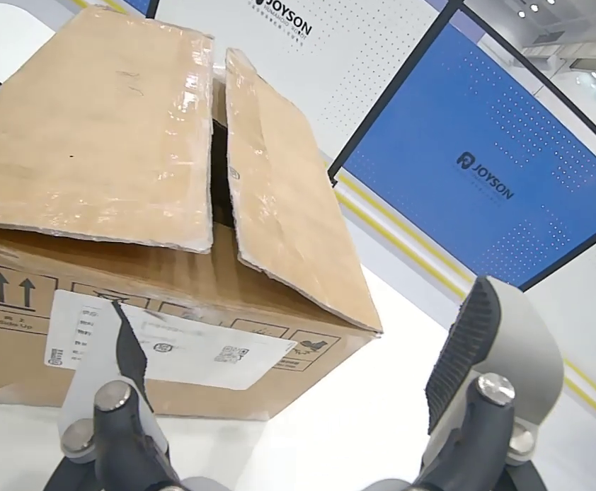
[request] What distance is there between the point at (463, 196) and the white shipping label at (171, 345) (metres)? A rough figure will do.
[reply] I'd say 2.14 metres.
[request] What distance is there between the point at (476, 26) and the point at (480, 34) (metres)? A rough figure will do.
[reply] I'd say 0.04 metres.
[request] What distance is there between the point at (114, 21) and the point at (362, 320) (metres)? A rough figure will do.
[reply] I'd say 0.34 metres.
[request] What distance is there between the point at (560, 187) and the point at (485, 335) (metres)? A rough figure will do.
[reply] I'd say 2.26 metres.
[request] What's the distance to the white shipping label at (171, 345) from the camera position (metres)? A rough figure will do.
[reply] 0.20 metres or so.
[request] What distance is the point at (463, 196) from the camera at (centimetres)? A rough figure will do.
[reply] About 203 centimetres from the camera.
